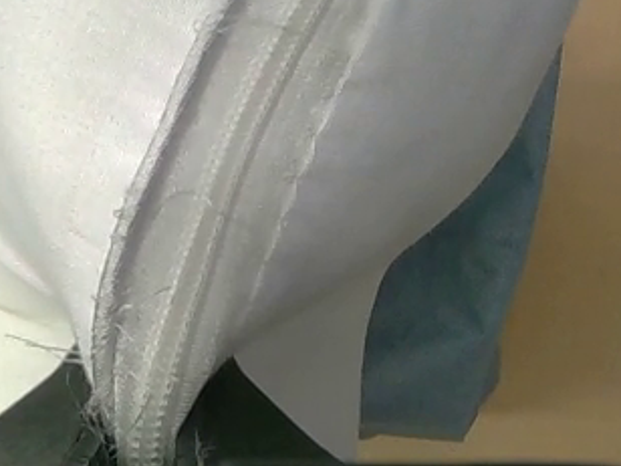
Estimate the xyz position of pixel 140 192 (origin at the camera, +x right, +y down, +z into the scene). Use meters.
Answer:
(-0.019, -0.005, 0.087)

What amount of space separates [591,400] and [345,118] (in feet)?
1.656

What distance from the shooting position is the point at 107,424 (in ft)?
0.284

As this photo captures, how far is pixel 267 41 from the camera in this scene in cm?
8.8

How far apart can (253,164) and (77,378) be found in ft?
0.119

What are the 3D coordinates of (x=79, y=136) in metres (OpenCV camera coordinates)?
(-0.028, -0.012, 0.093)

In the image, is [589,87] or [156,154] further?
[589,87]

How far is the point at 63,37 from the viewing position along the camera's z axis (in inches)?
3.81

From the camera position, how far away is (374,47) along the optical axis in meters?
0.094

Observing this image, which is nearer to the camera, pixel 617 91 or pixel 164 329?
pixel 164 329

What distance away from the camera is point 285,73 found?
3.49 inches

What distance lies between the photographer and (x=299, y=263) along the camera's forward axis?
0.099 metres

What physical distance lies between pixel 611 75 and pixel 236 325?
1.789 ft

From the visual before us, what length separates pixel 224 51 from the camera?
88 millimetres

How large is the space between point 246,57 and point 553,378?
20.42 inches

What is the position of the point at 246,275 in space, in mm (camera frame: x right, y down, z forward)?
(-8, 5, 94)

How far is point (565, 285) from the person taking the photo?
0.572 metres

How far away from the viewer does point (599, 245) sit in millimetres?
566

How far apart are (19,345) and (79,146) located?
49 mm

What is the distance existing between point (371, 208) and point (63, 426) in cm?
4.6

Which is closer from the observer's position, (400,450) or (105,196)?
(105,196)
